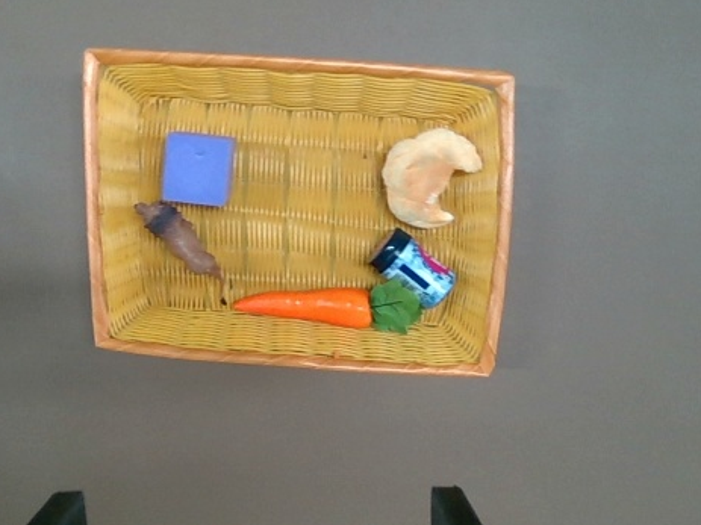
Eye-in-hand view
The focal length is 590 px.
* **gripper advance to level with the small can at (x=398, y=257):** 41 centimetres
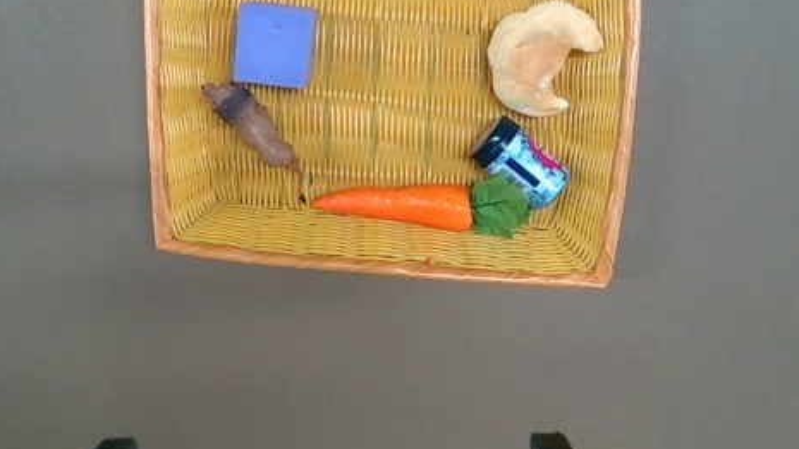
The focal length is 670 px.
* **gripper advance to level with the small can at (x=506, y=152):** 41 centimetres
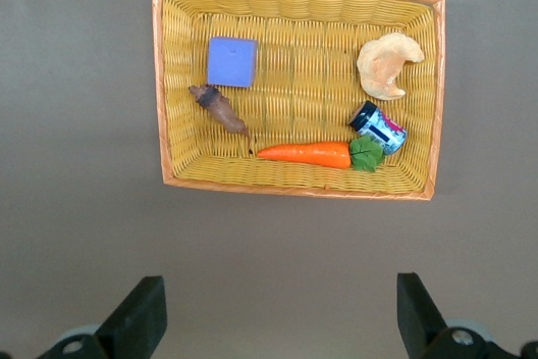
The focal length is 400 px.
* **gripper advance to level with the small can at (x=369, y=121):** 41 centimetres
